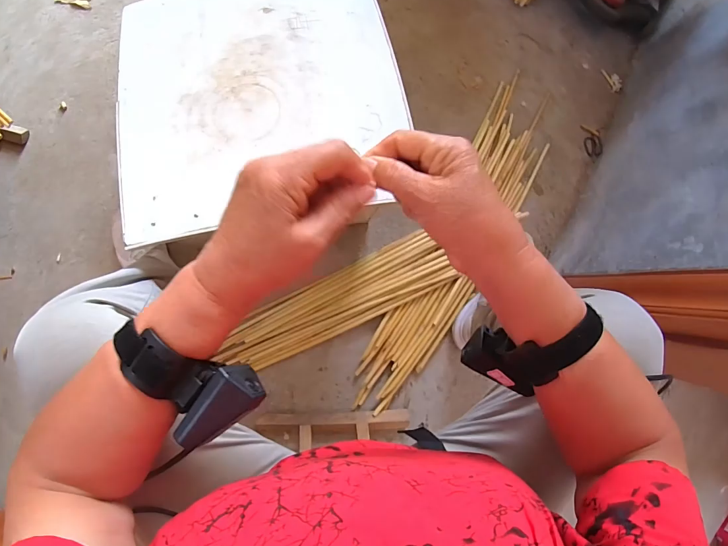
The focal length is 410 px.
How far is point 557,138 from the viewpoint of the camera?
846mm

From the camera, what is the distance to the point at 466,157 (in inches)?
9.38

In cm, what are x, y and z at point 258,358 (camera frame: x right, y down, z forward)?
(-19.2, 15.6, 71.4)

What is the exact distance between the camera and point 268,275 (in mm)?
223

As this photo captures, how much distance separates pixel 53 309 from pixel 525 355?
14.56 inches

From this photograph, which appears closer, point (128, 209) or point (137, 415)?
point (137, 415)

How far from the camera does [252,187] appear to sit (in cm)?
21.4

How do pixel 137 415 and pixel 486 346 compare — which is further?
pixel 486 346

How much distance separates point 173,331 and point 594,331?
10.77 inches

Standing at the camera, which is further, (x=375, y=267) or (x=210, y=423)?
(x=375, y=267)

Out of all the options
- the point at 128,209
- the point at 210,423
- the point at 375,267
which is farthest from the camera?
the point at 375,267

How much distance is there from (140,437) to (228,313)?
10.8 centimetres

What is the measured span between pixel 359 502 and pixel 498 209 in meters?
0.197

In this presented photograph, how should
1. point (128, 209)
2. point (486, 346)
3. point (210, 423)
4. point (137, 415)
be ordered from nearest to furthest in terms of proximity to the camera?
point (137, 415) → point (210, 423) → point (486, 346) → point (128, 209)

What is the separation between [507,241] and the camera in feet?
0.768

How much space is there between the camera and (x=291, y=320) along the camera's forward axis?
720mm

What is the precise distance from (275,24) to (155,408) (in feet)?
1.788

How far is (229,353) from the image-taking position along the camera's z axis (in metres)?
0.718

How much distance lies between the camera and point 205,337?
0.228 metres

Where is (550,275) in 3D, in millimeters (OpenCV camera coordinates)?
(120, 0, 242)

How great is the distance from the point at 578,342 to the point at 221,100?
0.507 metres

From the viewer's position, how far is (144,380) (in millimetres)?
213

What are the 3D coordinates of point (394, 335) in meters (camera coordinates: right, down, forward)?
(0.057, 0.114, 0.735)
